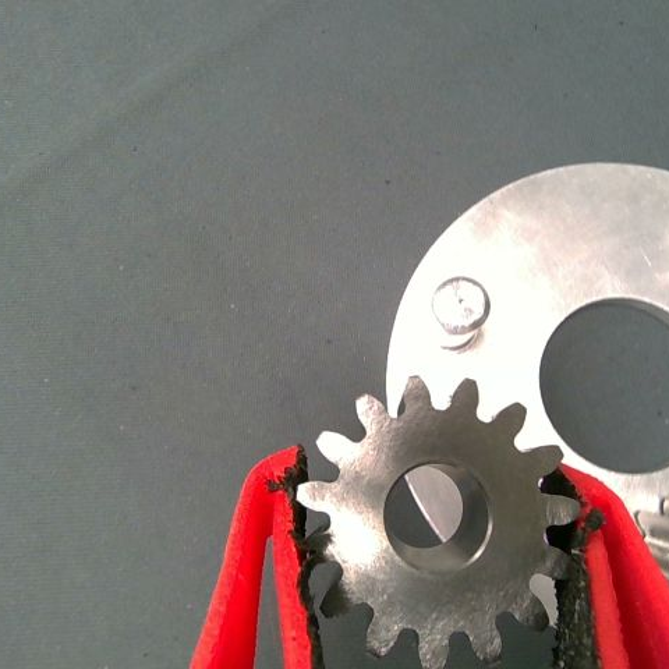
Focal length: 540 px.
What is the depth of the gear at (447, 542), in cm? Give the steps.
Physical size ≈ 3.6 cm
Edges: (410, 379), (469, 639)
Apparent size = √((469 - 410)² + (639 - 379)²) = 267 px
Distance = focal length × physical size / apparent size = 540 × 3.6 / 267 = 7.3 cm
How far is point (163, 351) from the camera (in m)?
0.16
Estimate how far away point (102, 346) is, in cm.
15.7
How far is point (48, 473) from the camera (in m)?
0.15
